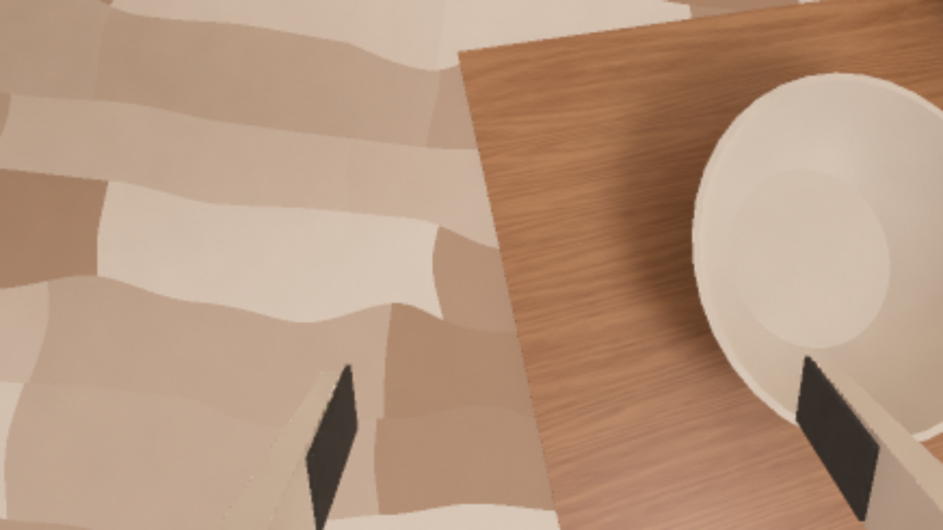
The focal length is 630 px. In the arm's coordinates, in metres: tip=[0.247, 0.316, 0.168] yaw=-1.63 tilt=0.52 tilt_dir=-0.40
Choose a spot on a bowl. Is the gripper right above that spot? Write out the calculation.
Bowl: at (859, 249)
Going straight down, the gripper lands at: (480, 339)
Error right in the picture ≈ 0.165 m
Error up in the picture ≈ 0.033 m
Picture right, in the arm's axes = (cos(yaw), sin(yaw)) = (cos(-1.63), sin(-1.63)) = (-0.059, -0.998)
Picture up, in the arm's axes = (-sin(yaw), cos(yaw)) = (0.998, -0.059)
Move = error right × picture right + error up × picture up = 0.165 × (-0.059, -0.998) + 0.033 × (0.998, -0.059) = (0.023, -0.167) m
Goal = tip + move = (0.247, 0.316) + (0.023, -0.167) = (0.270, 0.149) m
Distance to move = √(0.023² + (-0.167)²) = 0.169 m
Lined up (within 0.02 m)? 0.169 ≥ 0.02, so no
